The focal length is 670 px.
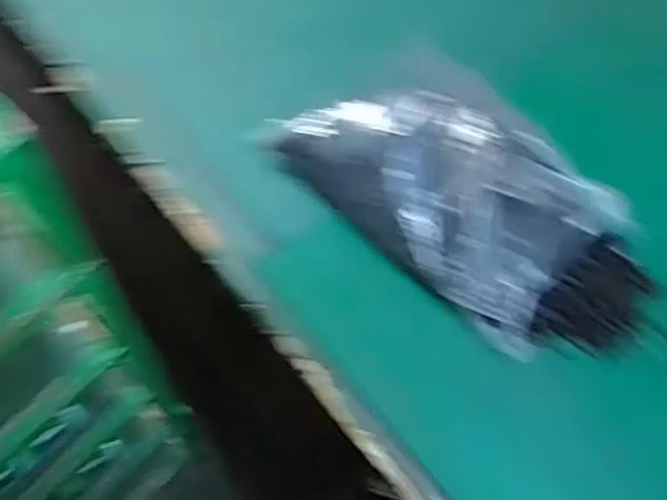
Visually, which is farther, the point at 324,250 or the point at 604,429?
the point at 324,250

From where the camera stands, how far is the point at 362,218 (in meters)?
0.616

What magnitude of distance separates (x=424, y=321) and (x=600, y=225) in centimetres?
16.5

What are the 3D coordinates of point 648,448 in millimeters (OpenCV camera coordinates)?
(260, 164, 566)

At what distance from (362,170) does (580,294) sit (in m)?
0.218

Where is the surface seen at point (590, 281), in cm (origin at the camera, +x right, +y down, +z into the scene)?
(22.8, 2.8, 60.4)

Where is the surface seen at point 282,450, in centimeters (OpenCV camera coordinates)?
(-7.6, 30.2, 102.1)

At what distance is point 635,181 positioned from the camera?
3.406 feet

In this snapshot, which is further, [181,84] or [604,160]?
[181,84]

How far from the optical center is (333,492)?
946mm

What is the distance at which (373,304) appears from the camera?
61.7cm

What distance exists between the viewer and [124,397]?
2.367 ft

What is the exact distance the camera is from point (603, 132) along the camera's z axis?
110.5 cm

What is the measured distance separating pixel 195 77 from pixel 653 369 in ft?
4.763

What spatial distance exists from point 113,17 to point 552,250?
153.3 cm

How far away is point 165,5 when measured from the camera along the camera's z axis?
5.639 ft

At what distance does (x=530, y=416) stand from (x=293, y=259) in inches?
9.94

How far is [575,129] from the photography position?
1.173 metres

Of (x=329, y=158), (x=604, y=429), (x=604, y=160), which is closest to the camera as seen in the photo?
(x=604, y=429)

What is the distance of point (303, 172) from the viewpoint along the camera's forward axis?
64.3 cm

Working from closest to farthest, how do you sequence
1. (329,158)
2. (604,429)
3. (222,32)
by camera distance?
(604,429)
(329,158)
(222,32)

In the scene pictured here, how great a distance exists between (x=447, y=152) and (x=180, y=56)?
134.6cm

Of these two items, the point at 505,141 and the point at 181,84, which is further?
the point at 181,84
